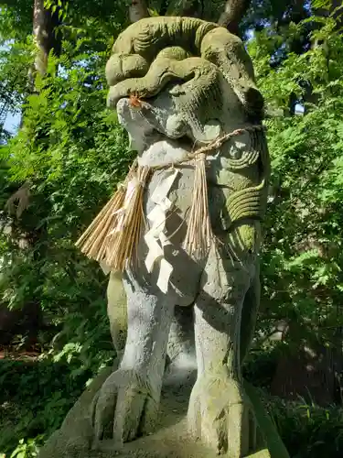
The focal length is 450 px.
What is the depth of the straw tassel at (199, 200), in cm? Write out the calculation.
Endpoints: (205, 154), (191, 257)
True size ~ 24.9 cm
Size in the image = sqrt((205 - 191)**2 + (257 - 154)**2) = 104 px
Distance from the camera = focal length * true size / size in the image = 450 * 24.9 / 104 = 107.7 cm
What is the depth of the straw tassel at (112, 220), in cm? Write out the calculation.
Endpoints: (150, 169), (87, 257)
True size ~ 28.4 cm
Size in the image = sqrt((150 - 87)**2 + (257 - 169)**2) = 108 px
Distance from the camera = focal length * true size / size in the image = 450 * 28.4 / 108 = 118.3 cm
